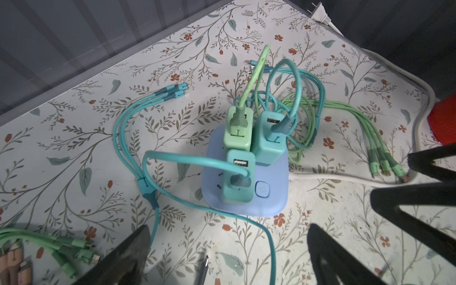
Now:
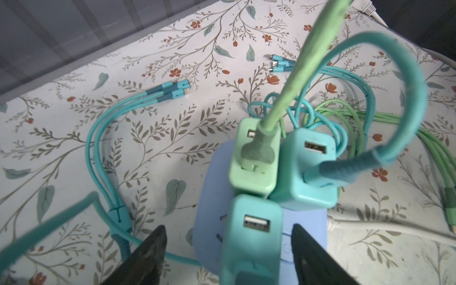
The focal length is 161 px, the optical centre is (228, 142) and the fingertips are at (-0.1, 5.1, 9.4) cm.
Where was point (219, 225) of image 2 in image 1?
[218, 179]
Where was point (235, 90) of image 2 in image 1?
[223, 89]
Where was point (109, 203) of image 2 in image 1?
[136, 176]
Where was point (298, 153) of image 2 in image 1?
[263, 124]
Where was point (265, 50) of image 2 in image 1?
[245, 57]
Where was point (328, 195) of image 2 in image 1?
[280, 146]
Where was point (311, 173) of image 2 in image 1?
[268, 132]
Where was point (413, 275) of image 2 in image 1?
[347, 206]
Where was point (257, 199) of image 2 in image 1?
[240, 150]
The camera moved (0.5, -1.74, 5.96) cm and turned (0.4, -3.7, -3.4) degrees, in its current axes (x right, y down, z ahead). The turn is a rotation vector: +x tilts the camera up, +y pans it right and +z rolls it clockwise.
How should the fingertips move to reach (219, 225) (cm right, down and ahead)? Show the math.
Match in image 1: (218, 179)
Lens distortion: small
Without the rotation = (218, 179) rotated by (-0.4, 3.7, 3.4) degrees = (226, 180)
Shift in y = 180 - 225 = -45 px
Pixels from centre = 180 - 142 = 38 px
Depth = (focal length * move down - pixels from centre * move ahead) / shift = (161 * (-1.74) - 38 * 5.96) / (-45) = (-280.14 - 226.48) / (-45) = -506.62 / (-45) = 11.3 cm
Right of the camera ~ -0.6 cm
Down from the camera ~ 5.4 cm
Offset = (right, down, depth) - fingertips = (-0.6, 5.4, 11.3) - (-0.1, 5.1, 9.4) = (-0.5, 0.3, 1.9) cm
Is that point where the fingertips would close? maybe
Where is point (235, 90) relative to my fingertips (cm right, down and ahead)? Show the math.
Match in image 1: (223, 89)
Lens distortion: small
Without the rotation = (223, 89) rotated by (-0.4, 3.7, 3.4) degrees = (237, 90)
Shift in x = 237 - 235 = 2 px, too small to triangulate
Depth ~ 20.1 cm
Right of the camera ~ 0.9 cm
Down from the camera ~ -6.0 cm
Offset = (right, down, depth) - fingertips = (0.9, -6.0, 20.1) - (-0.1, 5.1, 9.4) = (1.0, -11.1, 10.7) cm
Is that point where the fingertips would close? no
